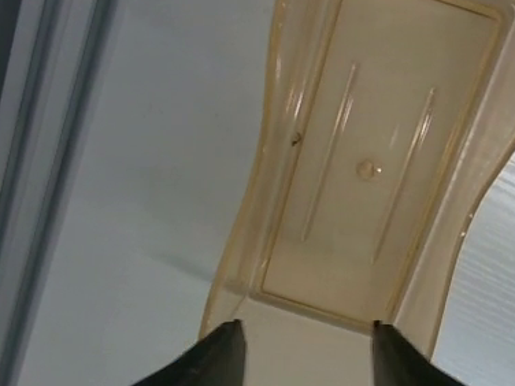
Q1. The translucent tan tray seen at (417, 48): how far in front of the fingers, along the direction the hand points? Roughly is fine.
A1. Around 12cm

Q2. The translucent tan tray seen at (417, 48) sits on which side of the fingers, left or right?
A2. Right

